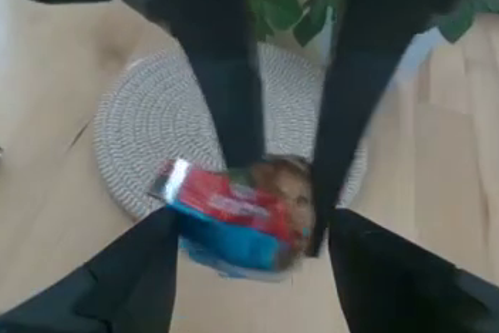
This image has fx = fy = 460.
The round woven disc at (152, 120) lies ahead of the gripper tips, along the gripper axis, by 228mm.
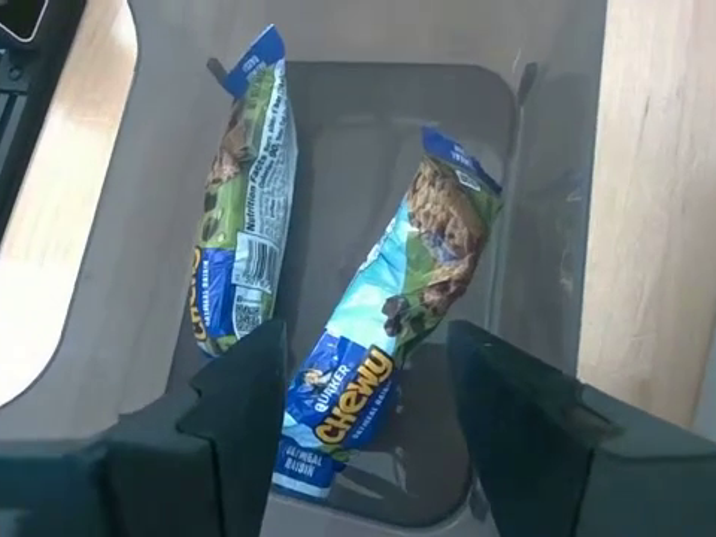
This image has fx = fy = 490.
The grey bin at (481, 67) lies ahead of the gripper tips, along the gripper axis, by 111mm.
